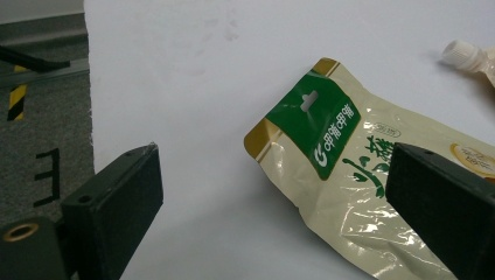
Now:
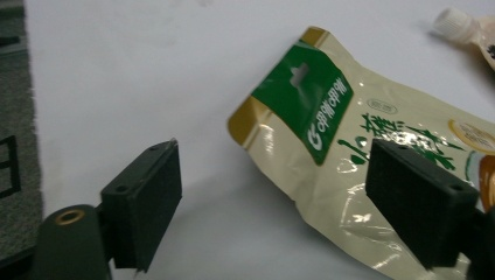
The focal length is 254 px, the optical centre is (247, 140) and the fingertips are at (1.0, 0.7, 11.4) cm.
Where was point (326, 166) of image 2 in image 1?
[330, 181]
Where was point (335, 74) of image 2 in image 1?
[344, 100]
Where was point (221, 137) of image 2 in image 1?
[239, 151]
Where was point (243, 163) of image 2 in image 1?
[255, 174]
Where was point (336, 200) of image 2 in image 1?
[338, 211]
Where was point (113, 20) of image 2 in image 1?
[156, 53]
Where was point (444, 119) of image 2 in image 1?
[446, 143]
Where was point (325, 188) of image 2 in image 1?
[327, 200]
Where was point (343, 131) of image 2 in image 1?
[348, 151]
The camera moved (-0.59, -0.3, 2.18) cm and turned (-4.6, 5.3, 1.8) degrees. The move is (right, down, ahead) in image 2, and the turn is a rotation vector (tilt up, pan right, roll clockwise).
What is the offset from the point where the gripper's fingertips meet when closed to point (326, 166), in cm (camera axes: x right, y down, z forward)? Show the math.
Same point in image 1: (330, 181)
Lens distortion: small
Without the rotation = (330, 181) rotated by (4.6, -5.3, -1.8) degrees = (305, 157)
Parallax in x = 305 - 326 = -21 px
Pixels from centre = 305 - 247 = 58 px
Depth = (focal length * move right - pixels from centre * move ahead) / parallax = (254 * (-0.59) - 58 * 2.18) / (-21) = (-149.86 - 126.44) / (-21) = -276.3 / (-21) = 13.2 cm
Right of the camera = (x - centre x) * depth / focal length = (326 - 247) * 13.2 / 254 = 4.1 cm
Down from the camera = (y - centre y) * depth / focal length = (166 - 140) * 13.2 / 254 = 1.4 cm
Offset = (right, down, depth) - fingertips = (4.1, 1.4, 13.2) - (1.0, 0.7, 11.4) = (3.1, 0.7, 1.8) cm
Is that point where the fingertips would close? maybe
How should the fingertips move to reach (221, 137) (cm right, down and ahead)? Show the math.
Same point in image 1: (239, 151)
Lens distortion: small
Without the rotation = (239, 151) rotated by (4.6, -5.3, -1.8) degrees = (215, 131)
Parallax in x = 215 - 221 = -6 px, too small to triangulate
Depth ≈ 13.9 cm
Right of the camera = (x - centre x) * depth / focal length = (221 - 247) * 13.9 / 254 = -1.4 cm
Down from the camera = (y - centre y) * depth / focal length = (137 - 140) * 13.9 / 254 = -0.2 cm
Offset = (right, down, depth) - fingertips = (-1.4, -0.2, 13.9) - (1.0, 0.7, 11.4) = (-2.4, -0.9, 2.5) cm
Is that point where the fingertips would close? no
